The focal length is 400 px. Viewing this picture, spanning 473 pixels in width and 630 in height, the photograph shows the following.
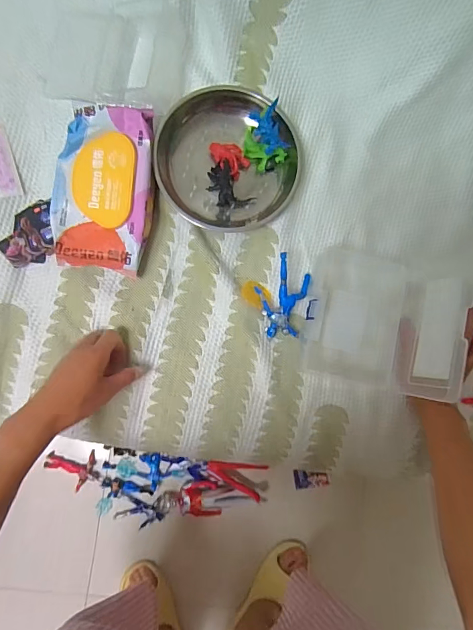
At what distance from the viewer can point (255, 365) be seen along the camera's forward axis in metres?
0.517

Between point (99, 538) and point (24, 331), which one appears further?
point (99, 538)

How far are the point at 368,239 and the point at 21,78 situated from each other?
50.4 cm

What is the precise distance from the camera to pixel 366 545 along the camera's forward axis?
872 mm

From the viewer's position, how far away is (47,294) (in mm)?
504

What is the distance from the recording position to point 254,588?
0.881 meters

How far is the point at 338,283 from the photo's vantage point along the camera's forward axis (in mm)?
538

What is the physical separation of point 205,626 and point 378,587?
40.1cm

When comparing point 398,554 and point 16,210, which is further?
point 398,554

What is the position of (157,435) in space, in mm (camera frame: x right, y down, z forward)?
(-105, 160, 517)

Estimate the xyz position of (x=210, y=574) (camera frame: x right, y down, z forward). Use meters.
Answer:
(-0.062, 0.607, 0.906)

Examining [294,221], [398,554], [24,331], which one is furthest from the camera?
[398,554]

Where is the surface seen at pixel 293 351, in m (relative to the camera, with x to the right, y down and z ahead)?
(0.076, 0.049, 0.525)

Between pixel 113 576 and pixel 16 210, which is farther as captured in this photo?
pixel 113 576

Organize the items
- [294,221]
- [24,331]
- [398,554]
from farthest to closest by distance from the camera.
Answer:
1. [398,554]
2. [294,221]
3. [24,331]

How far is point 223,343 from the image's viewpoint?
518mm

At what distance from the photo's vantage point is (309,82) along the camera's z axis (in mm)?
549

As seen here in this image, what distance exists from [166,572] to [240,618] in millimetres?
191

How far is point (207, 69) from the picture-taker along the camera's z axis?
1.786 ft

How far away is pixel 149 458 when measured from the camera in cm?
86.4

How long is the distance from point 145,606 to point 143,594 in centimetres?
2.1

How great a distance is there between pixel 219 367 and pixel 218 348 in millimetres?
25

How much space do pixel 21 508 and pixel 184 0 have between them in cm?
93.5
